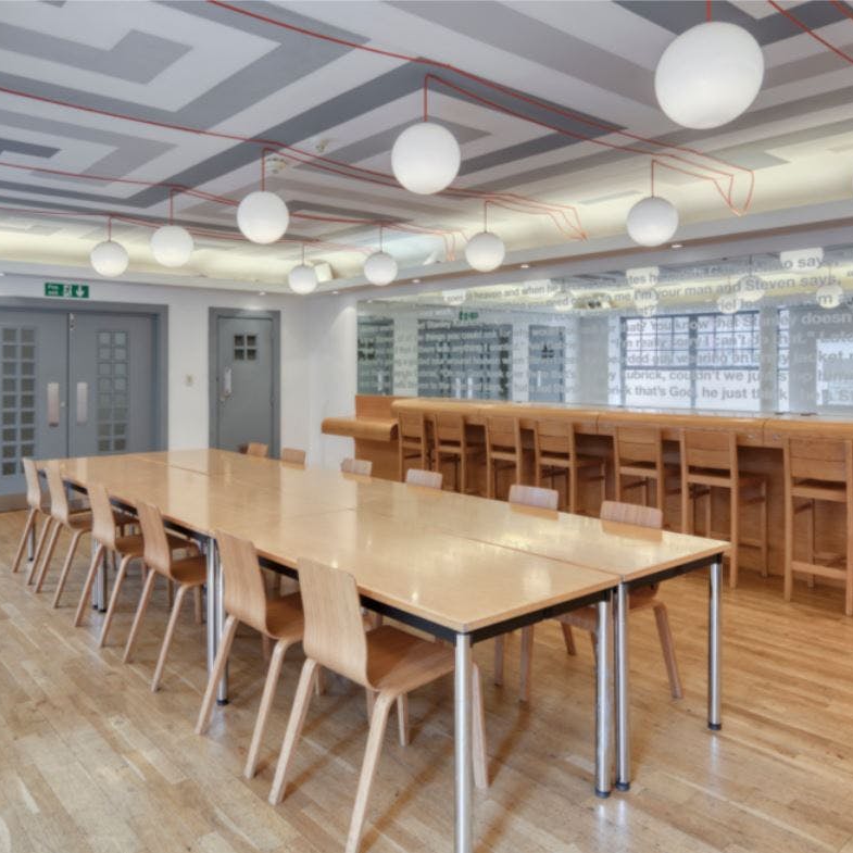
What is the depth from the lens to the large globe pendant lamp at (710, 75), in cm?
197.9
